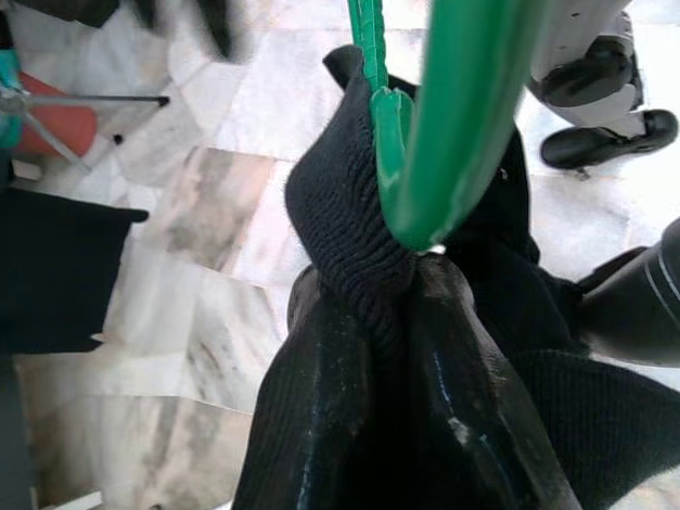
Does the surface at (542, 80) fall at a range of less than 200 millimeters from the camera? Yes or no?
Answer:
No.
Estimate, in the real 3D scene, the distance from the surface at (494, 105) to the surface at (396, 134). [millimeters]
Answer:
Around 14 millimeters, point to point.
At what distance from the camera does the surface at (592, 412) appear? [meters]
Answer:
0.093 meters from the camera.
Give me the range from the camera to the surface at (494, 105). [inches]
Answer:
That's 2.3 inches.
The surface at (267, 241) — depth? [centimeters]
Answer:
Maybe 106.2 centimeters.
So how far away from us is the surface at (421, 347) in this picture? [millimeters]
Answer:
The camera is 61 millimeters from the surface at (421, 347).
